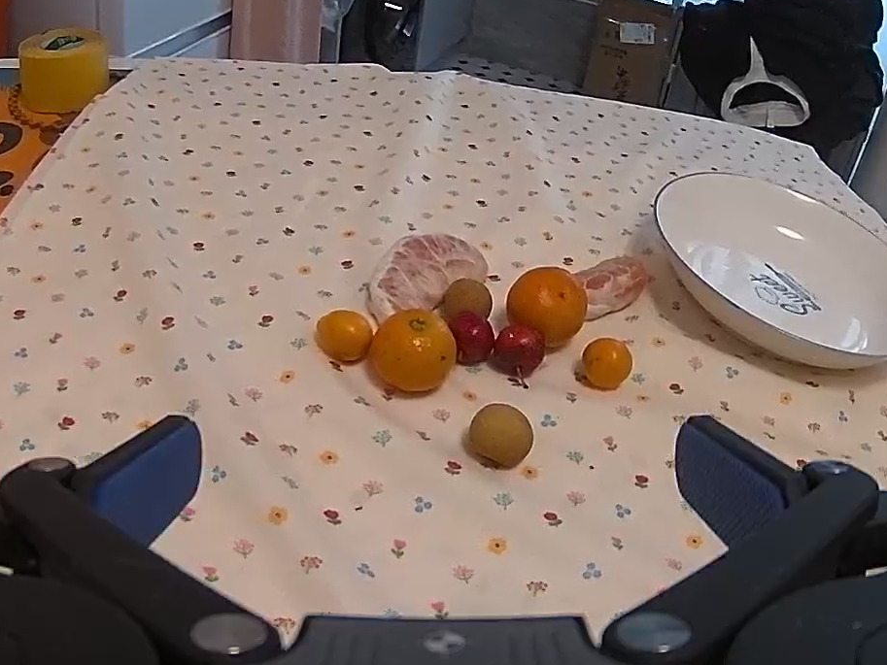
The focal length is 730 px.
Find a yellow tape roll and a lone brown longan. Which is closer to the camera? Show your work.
Yellow tape roll: pixel (63, 71), depth ≈ 51.4 cm
Lone brown longan: pixel (500, 435), depth ≈ 29.9 cm
Comparison: 29.9 < 51.4
Closer to the camera: lone brown longan
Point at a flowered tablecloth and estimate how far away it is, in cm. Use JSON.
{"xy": [275, 185], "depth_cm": 47.1}
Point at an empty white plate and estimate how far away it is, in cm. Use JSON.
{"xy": [722, 224], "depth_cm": 49.4}
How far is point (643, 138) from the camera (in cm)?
65.2
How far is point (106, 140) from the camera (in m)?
0.46
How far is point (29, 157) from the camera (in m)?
0.46
